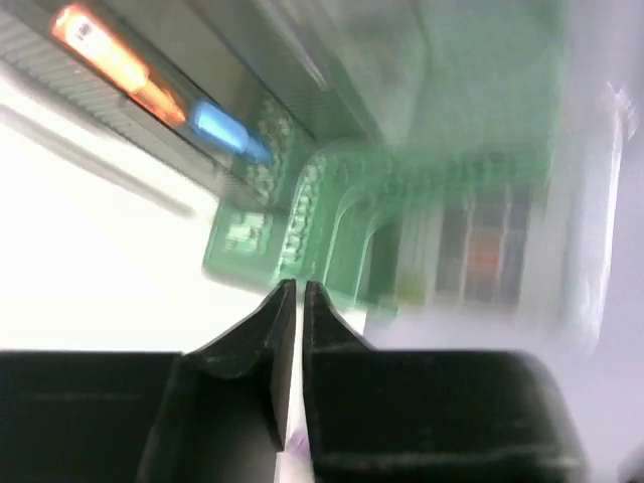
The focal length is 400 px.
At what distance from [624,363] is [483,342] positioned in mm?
189

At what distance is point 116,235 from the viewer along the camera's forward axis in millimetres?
302

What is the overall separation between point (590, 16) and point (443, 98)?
230 mm

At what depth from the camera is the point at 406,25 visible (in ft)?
1.123

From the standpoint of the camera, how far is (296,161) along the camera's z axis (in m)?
0.367

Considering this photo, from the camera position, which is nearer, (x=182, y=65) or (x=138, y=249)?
(x=182, y=65)

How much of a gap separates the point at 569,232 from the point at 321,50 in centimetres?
31.8

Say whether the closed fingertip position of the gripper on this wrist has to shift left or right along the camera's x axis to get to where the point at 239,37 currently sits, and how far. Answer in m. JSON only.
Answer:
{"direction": "left", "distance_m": 0.037}

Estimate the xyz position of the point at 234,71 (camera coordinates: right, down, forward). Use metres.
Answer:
(-0.052, -0.113, 0.257)

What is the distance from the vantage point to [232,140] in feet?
0.995

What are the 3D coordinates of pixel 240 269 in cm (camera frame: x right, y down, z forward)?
(-6.7, 2.2, 36.3)

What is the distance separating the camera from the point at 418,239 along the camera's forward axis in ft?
1.599

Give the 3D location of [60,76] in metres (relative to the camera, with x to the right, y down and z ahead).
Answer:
(-0.152, -0.101, 0.234)

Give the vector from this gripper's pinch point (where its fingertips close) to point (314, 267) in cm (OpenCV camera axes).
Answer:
(0.5, 0.5, 25.3)

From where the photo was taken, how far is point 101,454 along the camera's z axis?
0.029 m

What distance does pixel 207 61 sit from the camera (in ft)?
0.826

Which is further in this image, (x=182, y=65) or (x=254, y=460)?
(x=182, y=65)

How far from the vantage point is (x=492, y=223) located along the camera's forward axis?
43.6cm

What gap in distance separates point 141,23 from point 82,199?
0.126 metres

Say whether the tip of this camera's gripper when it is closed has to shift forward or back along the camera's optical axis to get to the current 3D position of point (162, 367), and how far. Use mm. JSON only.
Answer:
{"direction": "back", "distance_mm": 116}

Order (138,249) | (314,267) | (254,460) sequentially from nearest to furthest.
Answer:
(254,460), (138,249), (314,267)

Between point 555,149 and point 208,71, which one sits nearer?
point 208,71

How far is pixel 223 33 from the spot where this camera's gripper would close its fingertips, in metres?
0.162

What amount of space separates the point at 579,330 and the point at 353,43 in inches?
13.88

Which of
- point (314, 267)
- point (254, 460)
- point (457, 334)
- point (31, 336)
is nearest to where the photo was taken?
point (254, 460)

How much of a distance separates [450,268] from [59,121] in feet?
1.316

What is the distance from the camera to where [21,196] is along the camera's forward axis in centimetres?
24.7
